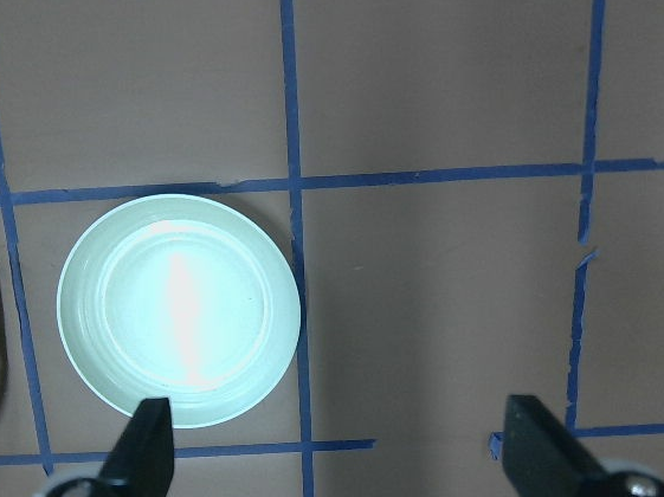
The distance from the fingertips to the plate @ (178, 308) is 33cm.
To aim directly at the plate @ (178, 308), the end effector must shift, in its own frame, down.
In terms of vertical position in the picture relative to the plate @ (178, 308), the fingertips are further down.
